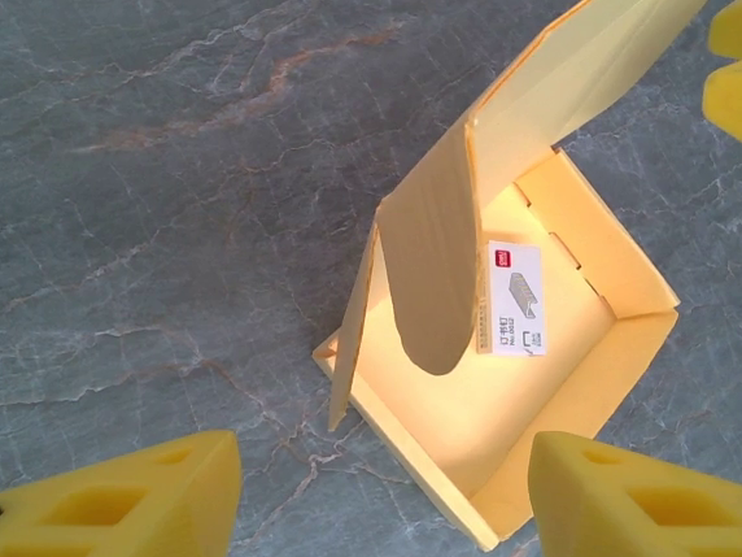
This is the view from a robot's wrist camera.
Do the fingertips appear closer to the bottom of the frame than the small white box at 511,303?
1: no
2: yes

2

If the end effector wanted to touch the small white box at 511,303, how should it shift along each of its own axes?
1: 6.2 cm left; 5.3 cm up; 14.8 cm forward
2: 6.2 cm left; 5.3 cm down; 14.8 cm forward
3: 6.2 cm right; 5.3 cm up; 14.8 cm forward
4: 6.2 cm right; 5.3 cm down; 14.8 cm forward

4

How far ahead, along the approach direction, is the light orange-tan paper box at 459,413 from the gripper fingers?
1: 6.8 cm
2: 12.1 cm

2

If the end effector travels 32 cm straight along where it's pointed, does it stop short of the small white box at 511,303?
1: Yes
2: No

2

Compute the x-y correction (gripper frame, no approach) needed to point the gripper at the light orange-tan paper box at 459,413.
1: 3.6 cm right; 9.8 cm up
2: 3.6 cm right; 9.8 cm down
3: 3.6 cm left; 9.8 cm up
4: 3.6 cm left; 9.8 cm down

2

